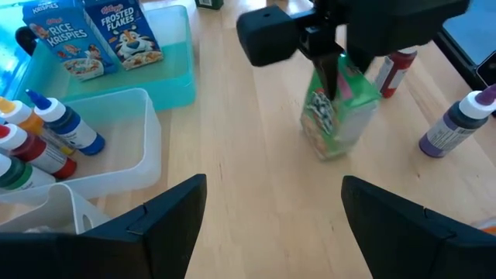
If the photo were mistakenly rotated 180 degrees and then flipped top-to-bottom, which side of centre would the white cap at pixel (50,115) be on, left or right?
Right.
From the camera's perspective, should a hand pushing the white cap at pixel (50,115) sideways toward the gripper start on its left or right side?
Left.
